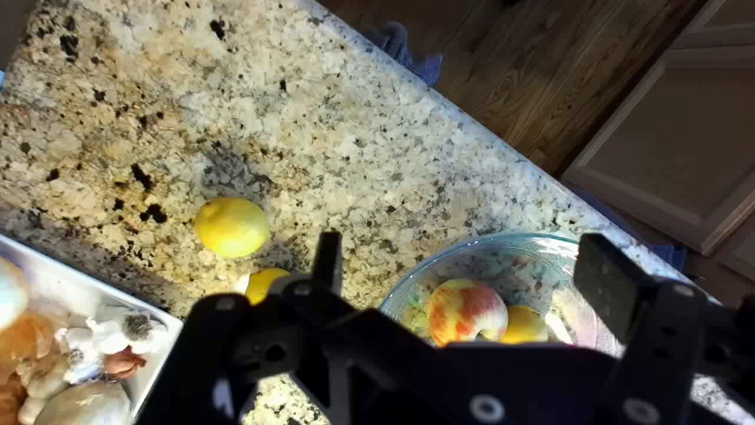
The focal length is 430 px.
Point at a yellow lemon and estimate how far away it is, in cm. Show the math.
Pixel: (232, 220)
Opposite edges: (195, 227), (268, 227)
Span in pixels = 268 − 195 = 73 px
Physical span ≈ 6.7 cm
Distance = focal length × physical span / span in pixels = 430 × 6.7 / 73 = 39.5 cm
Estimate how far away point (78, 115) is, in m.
0.431
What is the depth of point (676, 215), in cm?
107.7
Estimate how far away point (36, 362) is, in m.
0.468
